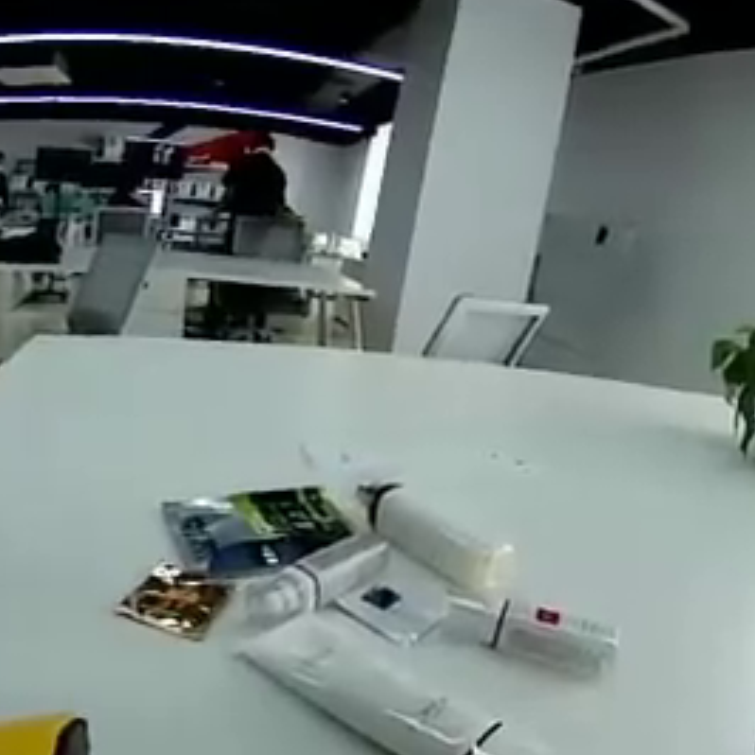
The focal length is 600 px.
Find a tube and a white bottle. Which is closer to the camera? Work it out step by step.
Tube: at (444, 736), depth ~ 27.3 cm
White bottle: at (481, 566), depth ~ 44.9 cm
Compare the depths: 27.3 < 44.9
Answer: tube
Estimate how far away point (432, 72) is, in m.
2.628
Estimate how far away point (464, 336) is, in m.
1.427
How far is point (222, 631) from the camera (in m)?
0.355
